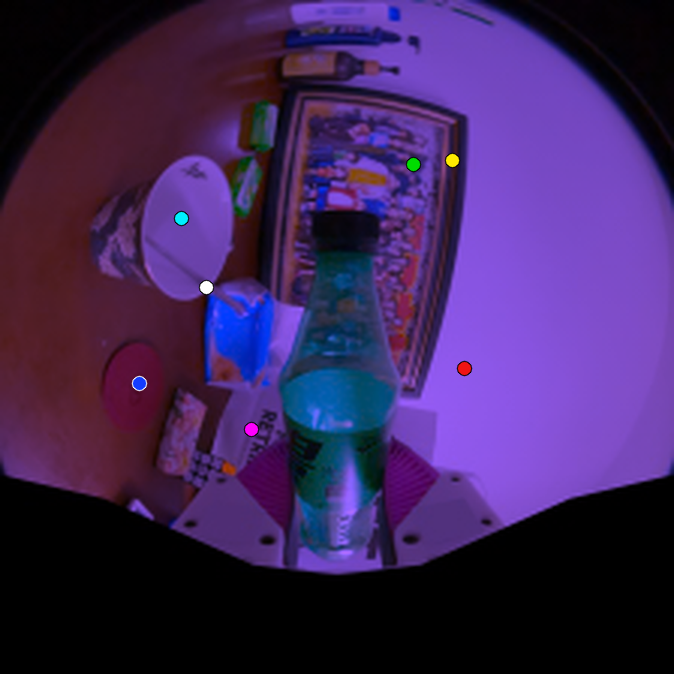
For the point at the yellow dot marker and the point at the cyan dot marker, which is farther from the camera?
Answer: the point at the yellow dot marker
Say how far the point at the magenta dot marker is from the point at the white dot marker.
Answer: 0.292 m
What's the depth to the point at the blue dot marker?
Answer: 0.201 m
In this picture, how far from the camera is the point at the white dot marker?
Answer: 0.164 m
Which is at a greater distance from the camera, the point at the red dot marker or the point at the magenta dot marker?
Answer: the point at the red dot marker
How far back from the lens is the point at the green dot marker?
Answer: 0.390 m
